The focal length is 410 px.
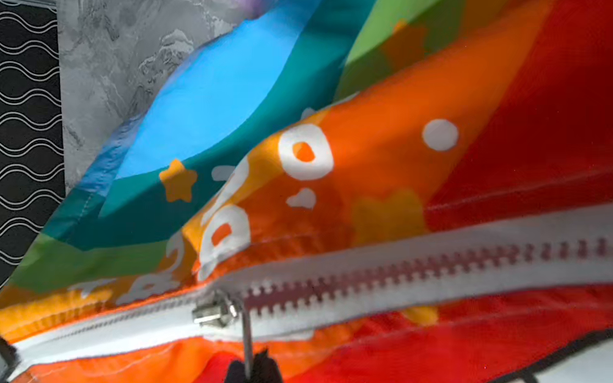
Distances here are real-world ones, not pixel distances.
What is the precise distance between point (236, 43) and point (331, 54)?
0.044 meters

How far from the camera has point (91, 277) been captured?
196mm

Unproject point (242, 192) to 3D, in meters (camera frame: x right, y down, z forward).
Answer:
(-0.021, 0.000, 0.130)

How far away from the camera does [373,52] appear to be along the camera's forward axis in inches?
5.64

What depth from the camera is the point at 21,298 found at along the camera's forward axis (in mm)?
208

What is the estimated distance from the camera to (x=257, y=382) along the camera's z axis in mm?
87

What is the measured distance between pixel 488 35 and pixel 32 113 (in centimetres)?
74.1

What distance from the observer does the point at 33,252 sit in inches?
9.33

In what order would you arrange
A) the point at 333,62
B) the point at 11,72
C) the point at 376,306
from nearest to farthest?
the point at 376,306 < the point at 333,62 < the point at 11,72

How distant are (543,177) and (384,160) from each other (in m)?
0.037

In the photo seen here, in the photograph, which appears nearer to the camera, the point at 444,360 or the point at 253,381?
the point at 253,381

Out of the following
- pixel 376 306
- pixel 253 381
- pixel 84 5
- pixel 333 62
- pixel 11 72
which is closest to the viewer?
pixel 253 381

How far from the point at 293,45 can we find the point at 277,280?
0.090m

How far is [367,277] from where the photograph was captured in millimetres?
110

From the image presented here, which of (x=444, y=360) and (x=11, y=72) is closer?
(x=444, y=360)

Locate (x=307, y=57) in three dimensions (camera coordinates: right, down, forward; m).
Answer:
(-0.001, -0.050, 0.159)

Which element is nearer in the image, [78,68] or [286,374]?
[286,374]

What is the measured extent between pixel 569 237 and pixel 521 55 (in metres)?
0.041

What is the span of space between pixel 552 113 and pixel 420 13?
5.4 centimetres

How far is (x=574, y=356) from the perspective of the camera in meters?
0.107

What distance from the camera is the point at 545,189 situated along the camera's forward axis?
10.4 cm

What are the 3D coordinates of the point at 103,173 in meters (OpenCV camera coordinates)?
(-0.129, -0.011, 0.244)

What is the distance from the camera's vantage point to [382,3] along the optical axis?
14.1 centimetres
